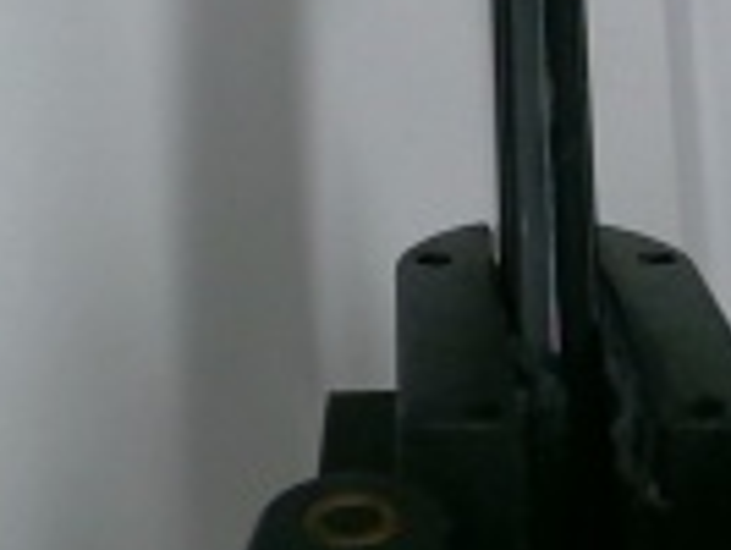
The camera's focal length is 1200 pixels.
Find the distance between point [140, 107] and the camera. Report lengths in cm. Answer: About 18.0 centimetres
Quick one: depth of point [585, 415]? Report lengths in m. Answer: About 0.090 metres
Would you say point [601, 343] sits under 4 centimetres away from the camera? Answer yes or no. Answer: No
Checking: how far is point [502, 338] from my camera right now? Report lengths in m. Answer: About 0.088 metres
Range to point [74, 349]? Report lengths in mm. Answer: About 170 millimetres
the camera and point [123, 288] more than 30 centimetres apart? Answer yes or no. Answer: No
